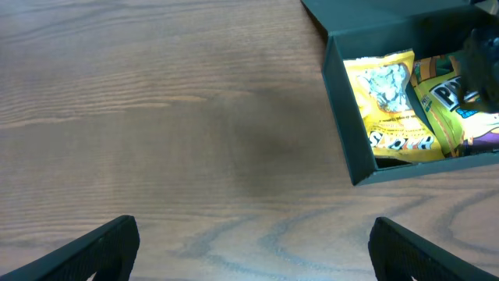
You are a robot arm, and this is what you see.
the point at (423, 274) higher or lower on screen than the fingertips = lower
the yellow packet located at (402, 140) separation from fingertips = 28.1cm
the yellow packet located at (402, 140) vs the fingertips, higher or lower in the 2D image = higher
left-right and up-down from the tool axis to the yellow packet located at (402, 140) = right by 18.4cm and down by 6.2cm
